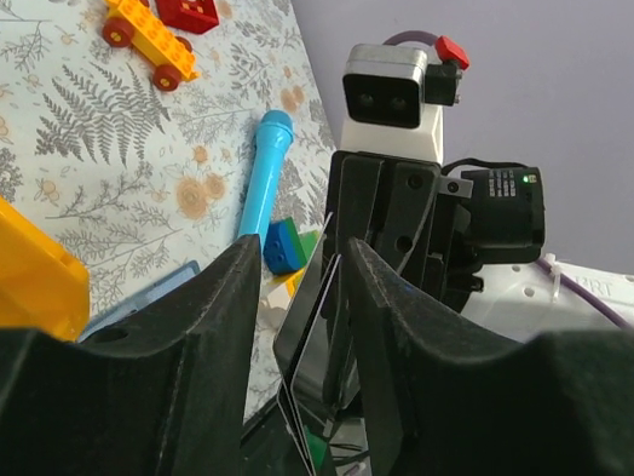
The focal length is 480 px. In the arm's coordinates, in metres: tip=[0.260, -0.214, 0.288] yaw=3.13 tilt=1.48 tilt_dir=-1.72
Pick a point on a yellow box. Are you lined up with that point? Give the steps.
Yellow box: at (4, 275)
Where the gripper would land if lowered straight down: left of the picture
Gap right in the picture ≈ 0.020 m
Gap up in the picture ≈ 0.045 m
Picture right, in the arm's axes = (cos(yaw), sin(yaw)) = (cos(3.13), sin(3.13)) = (-1.000, 0.012)
Picture up, in the arm's axes = (-sin(yaw), cos(yaw)) = (-0.012, -1.000)
Move = gap right · picture right + gap up · picture up = 0.020 · (-1.000, 0.012) + 0.045 · (-0.012, -1.000) = (-0.021, -0.045) m
Target = tip + move = (0.260, -0.214) + (-0.021, -0.045) = (0.239, -0.259) m
Distance to move = √((-0.021)² + (-0.045)²) = 0.050 m
Lined up (within 0.02 m)? 0.050 ≥ 0.02, so no
